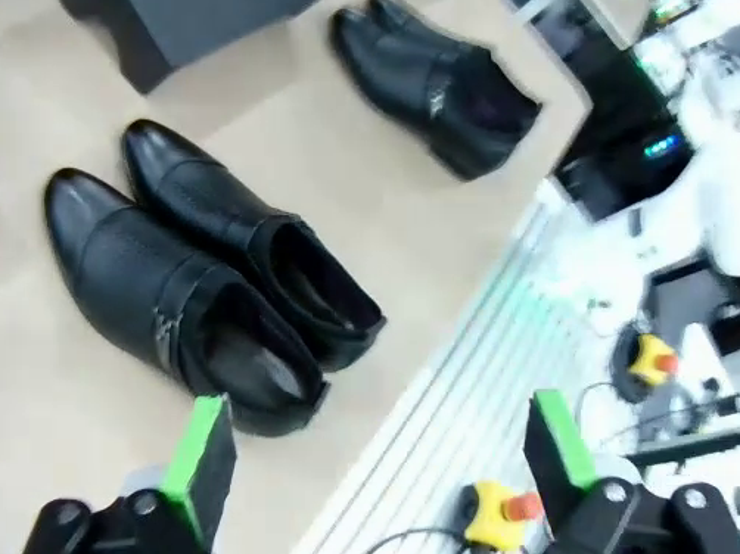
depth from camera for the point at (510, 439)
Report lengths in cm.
75.2
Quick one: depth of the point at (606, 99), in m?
1.731
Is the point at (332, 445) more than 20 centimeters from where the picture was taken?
Yep.
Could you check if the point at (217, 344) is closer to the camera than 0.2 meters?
Nope.
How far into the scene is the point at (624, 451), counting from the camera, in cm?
90.1
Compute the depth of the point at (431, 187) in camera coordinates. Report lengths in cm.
61.7
